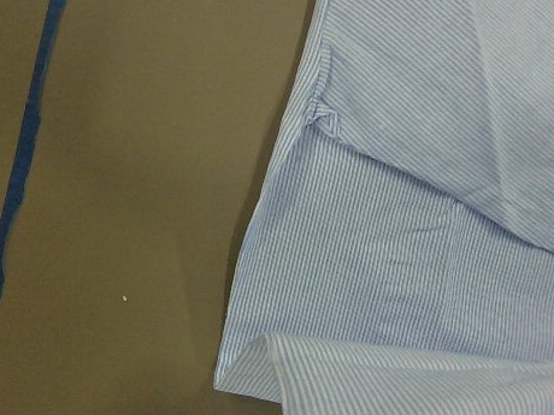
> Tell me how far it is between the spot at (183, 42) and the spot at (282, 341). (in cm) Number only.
18.0
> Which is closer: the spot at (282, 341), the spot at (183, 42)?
spot at (282, 341)
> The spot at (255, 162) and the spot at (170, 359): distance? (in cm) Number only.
12.7
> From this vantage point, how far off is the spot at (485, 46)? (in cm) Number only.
34.5
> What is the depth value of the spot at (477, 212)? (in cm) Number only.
35.1
